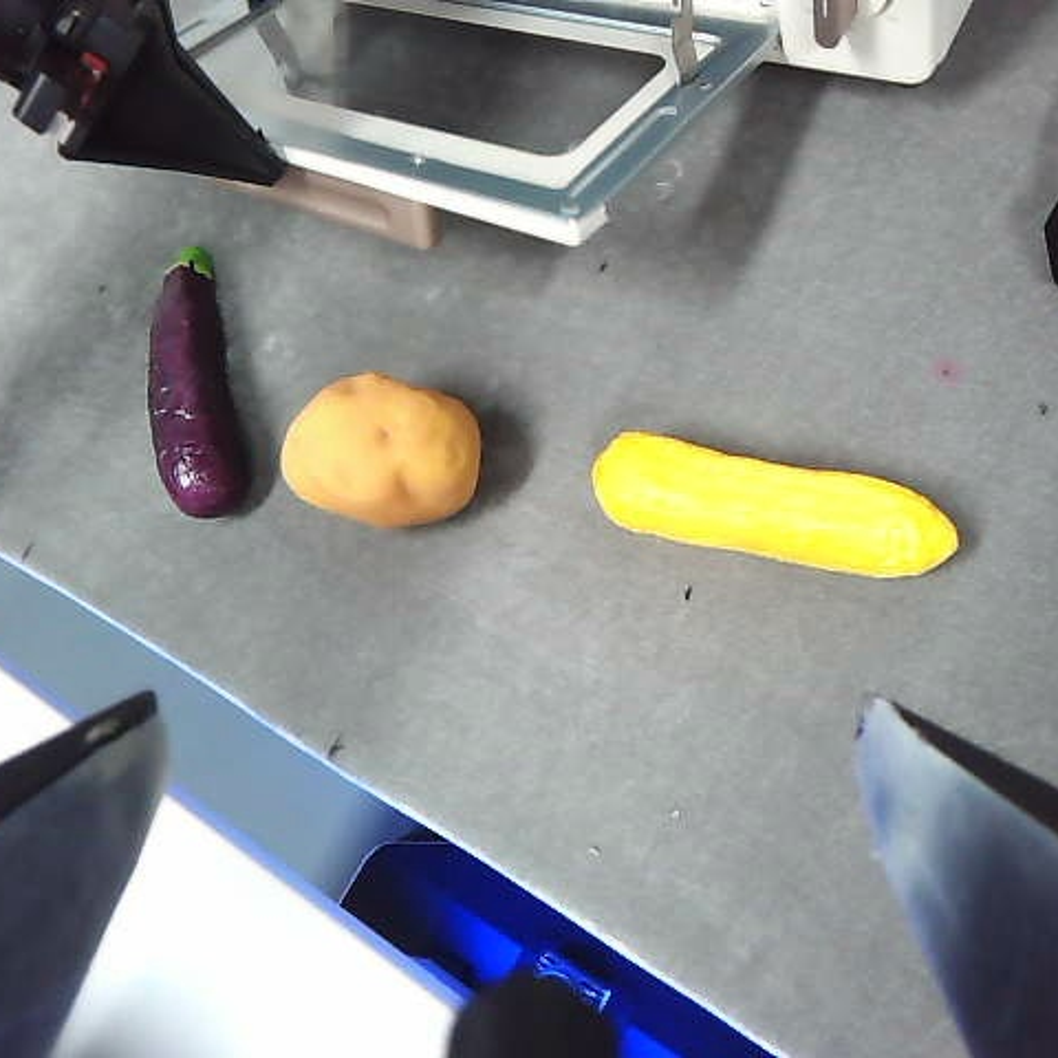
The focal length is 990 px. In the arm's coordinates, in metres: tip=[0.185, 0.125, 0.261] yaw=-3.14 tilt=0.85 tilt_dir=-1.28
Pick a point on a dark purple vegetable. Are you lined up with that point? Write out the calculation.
Dark purple vegetable: at (197, 395)
Where the gripper would land if lowered straight down: (719, 887)
Error right in the picture ≈ -0.226 m
Error up in the picture ≈ 0.220 m
Picture right, in the arm's axes = (cos(yaw), sin(yaw)) = (cos(-3.14), sin(-3.14)) = (-1.000, -0.002)
Picture up, in the arm's axes = (-sin(yaw), cos(yaw)) = (0.002, -1.000)
Move = error right × picture right + error up × picture up = -0.226 × (-1.000, -0.002) + 0.220 × (0.002, -1.000) = (0.226, -0.220) m
New position = tip + move = (0.185, 0.125) + (0.226, -0.220) = (0.411, -0.095) m
Length of the move = √(0.226² + (-0.220)²) = 0.315 m
Lined up (within 0.02 m)? 0.315 ≥ 0.02, so no
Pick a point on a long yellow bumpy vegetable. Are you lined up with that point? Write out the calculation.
Long yellow bumpy vegetable: at (774, 503)
Where the gripper would land if lowered straight down: (719, 887)
Error right in the picture ≈ 0.034 m
Error up in the picture ≈ 0.126 m
Picture right, in the arm's axes = (cos(yaw), sin(yaw)) = (cos(-3.14), sin(-3.14)) = (-1.000, -0.002)
Picture up, in the arm's axes = (-sin(yaw), cos(yaw)) = (0.002, -1.000)
Move = error right × picture right + error up × picture up = 0.034 × (-1.000, -0.002) + 0.126 × (0.002, -1.000) = (-0.034, -0.126) m
New position = tip + move = (0.185, 0.125) + (-0.034, -0.126) = (0.151, -0.001) m
Length of the move = √((-0.034)² + (-0.126)²) = 0.131 m
Lined up (within 0.02 m)? 0.131 ≥ 0.02, so no
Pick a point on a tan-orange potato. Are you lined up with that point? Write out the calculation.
Tan-orange potato: at (380, 448)
Where the gripper would land if lowered straight down: (719, 887)
Error right in the picture ≈ -0.117 m
Error up in the picture ≈ 0.163 m
Picture right, in the arm's axes = (cos(yaw), sin(yaw)) = (cos(-3.14), sin(-3.14)) = (-1.000, -0.002)
Picture up, in the arm's axes = (-sin(yaw), cos(yaw)) = (0.002, -1.000)
Move = error right × picture right + error up × picture up = -0.117 × (-1.000, -0.002) + 0.163 × (0.002, -1.000) = (0.117, -0.163) m
New position = tip + move = (0.185, 0.125) + (0.117, -0.163) = (0.302, -0.038) m
Length of the move = √(0.117² + (-0.163)²) = 0.201 m
Lined up (within 0.02 m)? 0.201 ≥ 0.02, so no
